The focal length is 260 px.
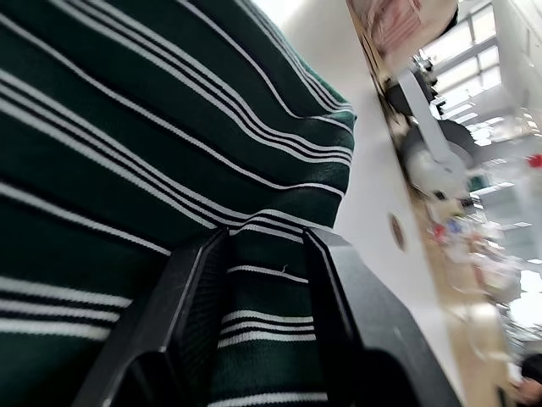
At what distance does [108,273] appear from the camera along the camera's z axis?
0.07 metres

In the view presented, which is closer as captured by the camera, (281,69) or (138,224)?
(138,224)

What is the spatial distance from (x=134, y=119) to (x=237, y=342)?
0.08 meters

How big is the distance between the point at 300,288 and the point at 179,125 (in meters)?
0.07

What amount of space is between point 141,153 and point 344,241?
0.07m

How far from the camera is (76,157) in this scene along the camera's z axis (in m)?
0.07

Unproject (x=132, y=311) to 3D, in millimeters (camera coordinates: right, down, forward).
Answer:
(-31, 21, 59)

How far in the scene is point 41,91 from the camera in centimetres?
6.5

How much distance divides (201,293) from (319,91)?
0.13 meters

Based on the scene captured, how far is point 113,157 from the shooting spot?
3.07 inches

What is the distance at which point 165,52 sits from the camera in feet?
0.30

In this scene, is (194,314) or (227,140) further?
(227,140)

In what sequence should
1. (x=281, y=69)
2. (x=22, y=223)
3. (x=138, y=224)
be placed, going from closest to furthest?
(x=22, y=223), (x=138, y=224), (x=281, y=69)

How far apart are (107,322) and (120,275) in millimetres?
13

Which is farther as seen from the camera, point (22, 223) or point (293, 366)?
point (293, 366)

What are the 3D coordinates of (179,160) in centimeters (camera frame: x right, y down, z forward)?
(-3.2, -2.1, 9.3)

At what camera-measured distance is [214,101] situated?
0.338ft

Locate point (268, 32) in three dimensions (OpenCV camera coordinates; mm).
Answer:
(-1, -87, 120)

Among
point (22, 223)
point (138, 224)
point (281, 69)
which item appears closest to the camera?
point (22, 223)

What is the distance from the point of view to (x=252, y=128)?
115 millimetres

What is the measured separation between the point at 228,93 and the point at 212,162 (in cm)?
3.1

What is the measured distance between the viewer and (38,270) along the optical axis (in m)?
0.06

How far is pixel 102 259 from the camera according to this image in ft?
0.23
